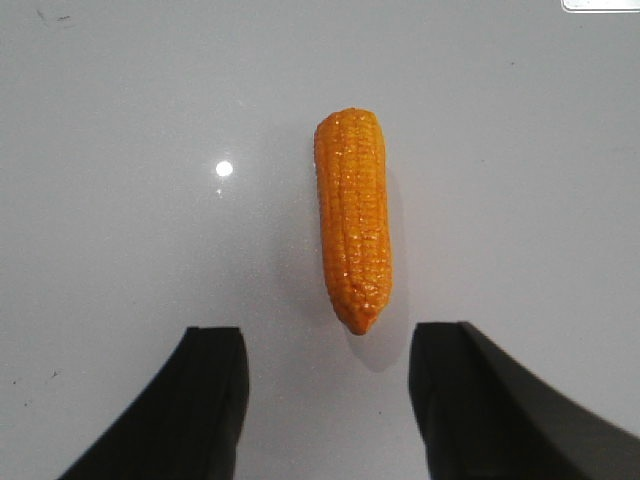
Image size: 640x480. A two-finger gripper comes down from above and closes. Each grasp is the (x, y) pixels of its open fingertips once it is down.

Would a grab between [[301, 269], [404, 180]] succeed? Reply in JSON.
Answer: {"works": true}

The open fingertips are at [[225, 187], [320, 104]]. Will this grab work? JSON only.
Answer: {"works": false, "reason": "misses"}

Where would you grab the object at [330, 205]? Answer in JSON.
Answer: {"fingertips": [[303, 227], [403, 223]]}

